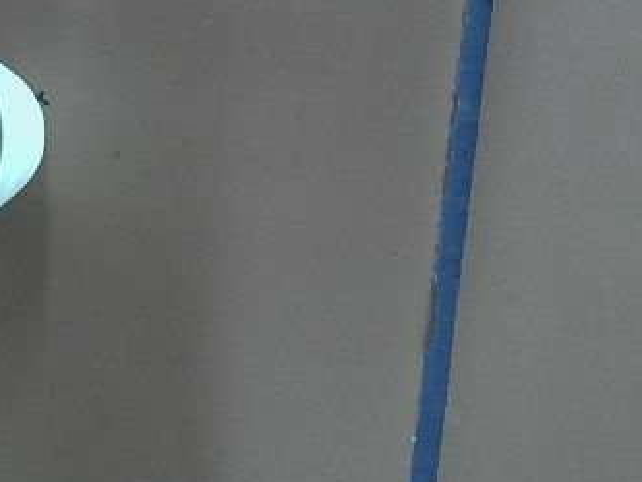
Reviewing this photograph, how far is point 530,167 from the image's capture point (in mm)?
351

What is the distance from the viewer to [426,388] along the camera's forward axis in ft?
1.19

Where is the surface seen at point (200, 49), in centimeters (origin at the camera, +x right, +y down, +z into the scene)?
(-4.6, -7.4, 33.8)

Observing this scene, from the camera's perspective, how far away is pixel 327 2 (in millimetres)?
339

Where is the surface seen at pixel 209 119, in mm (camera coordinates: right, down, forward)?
(-43, -47, 342)

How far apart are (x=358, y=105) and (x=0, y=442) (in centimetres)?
19.6

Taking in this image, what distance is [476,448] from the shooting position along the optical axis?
1.199 feet

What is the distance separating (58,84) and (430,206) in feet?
0.50

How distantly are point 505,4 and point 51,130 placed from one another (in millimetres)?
181

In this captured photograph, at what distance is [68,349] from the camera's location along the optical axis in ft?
1.16

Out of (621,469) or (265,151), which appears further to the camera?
(621,469)

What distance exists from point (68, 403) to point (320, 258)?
0.12m

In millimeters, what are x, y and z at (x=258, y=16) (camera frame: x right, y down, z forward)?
(-24, -86, 338)

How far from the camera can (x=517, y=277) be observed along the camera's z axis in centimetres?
35.7

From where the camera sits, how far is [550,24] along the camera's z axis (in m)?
0.34

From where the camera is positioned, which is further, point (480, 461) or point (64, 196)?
point (480, 461)

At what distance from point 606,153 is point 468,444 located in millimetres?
123

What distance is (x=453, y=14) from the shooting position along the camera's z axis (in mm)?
342

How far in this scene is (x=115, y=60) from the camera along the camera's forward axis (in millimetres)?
337

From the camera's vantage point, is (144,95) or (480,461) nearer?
(144,95)
